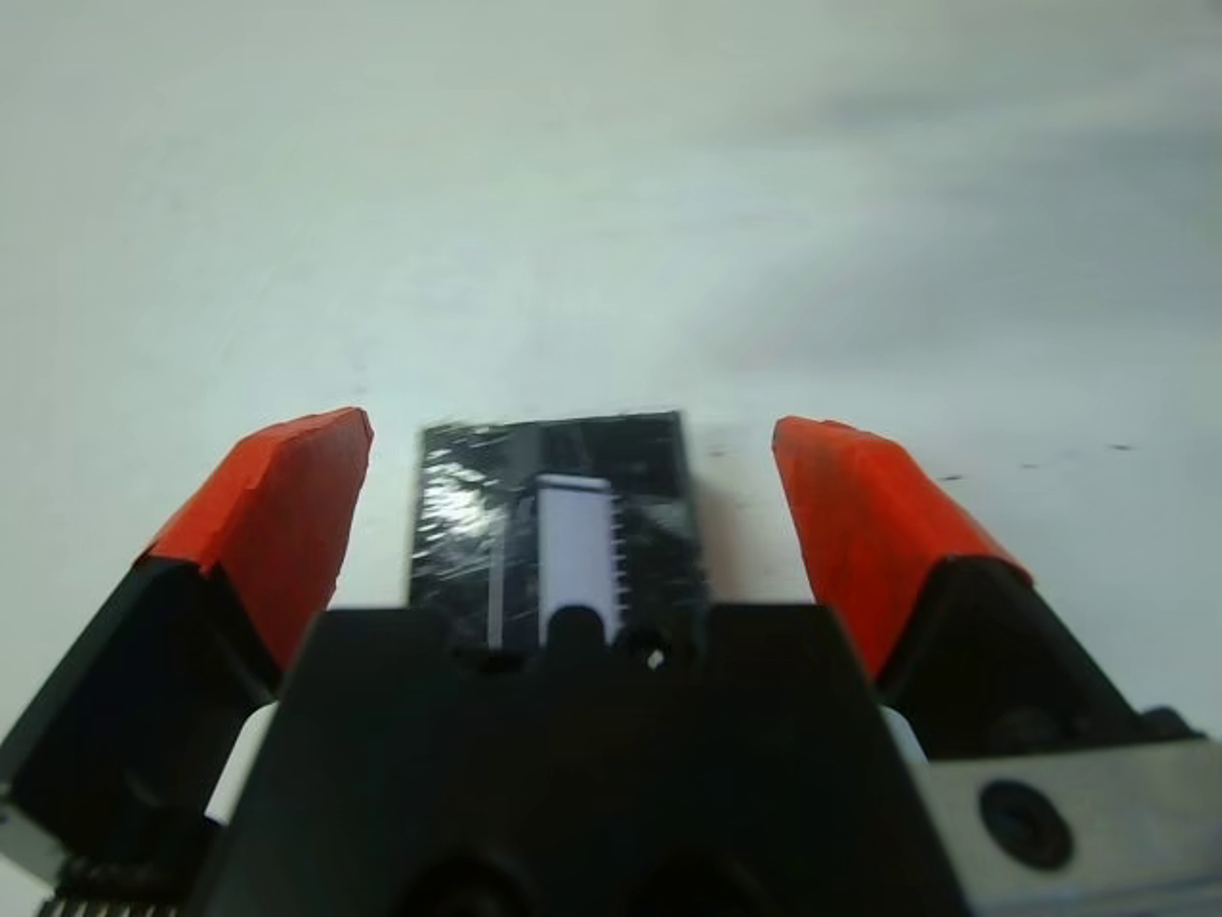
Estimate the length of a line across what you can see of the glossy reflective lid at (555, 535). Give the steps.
Actual size ≈ 5.3 cm
Endpoints: (415, 544), (695, 527)
Size in the image = √((695 - 415)² + (544 - 527)²) = 281 px
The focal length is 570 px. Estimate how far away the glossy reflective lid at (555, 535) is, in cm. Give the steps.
Depth = focal length × actual size / size in the image = 570 × 5.3 / 281 = 10.8 cm
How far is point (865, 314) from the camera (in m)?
0.147
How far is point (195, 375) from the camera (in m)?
0.159
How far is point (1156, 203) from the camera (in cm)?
15.3
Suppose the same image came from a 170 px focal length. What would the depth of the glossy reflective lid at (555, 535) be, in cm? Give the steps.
Depth = focal length × actual size / size in the image = 170 × 5.3 / 281 = 3.2 cm
